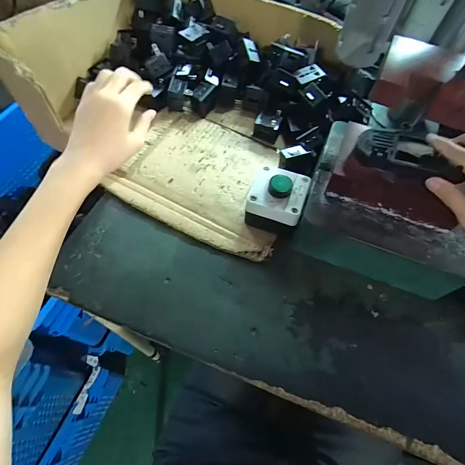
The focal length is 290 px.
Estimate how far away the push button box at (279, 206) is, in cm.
37.7
